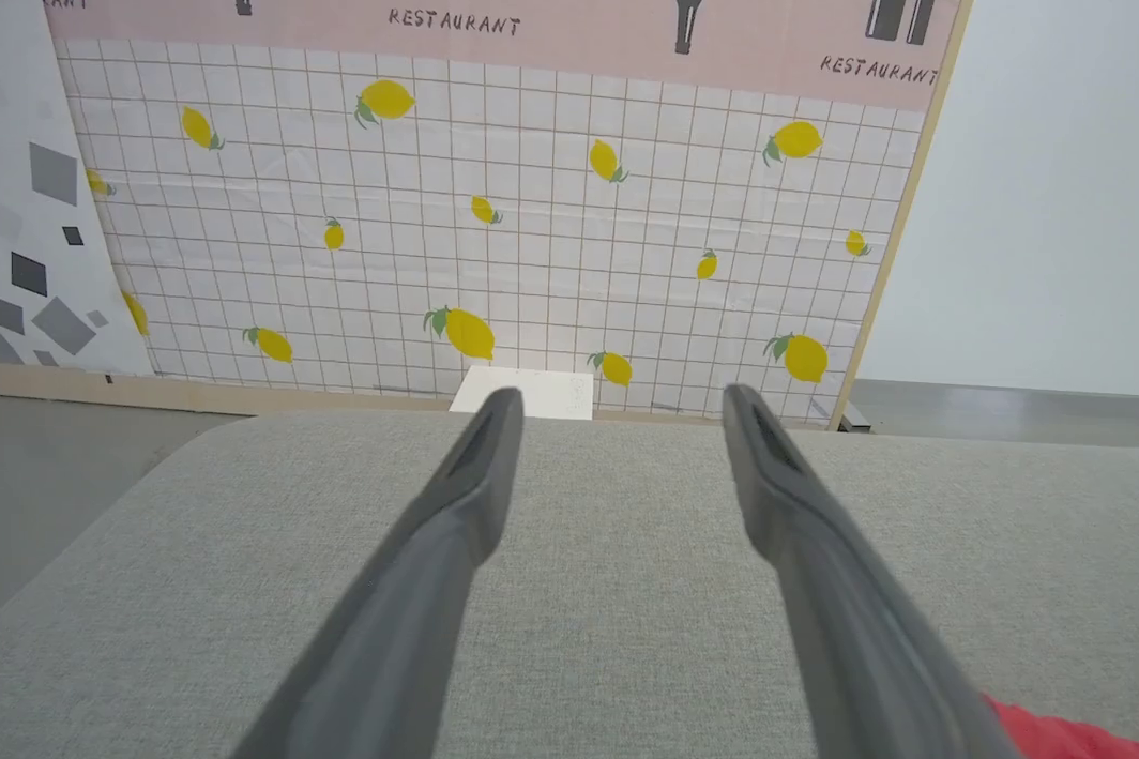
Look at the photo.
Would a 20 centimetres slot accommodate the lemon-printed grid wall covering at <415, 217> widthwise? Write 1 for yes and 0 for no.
0
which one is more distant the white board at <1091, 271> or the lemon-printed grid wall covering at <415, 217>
the white board
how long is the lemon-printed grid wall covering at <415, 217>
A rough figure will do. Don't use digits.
one hundred twenty-six centimetres
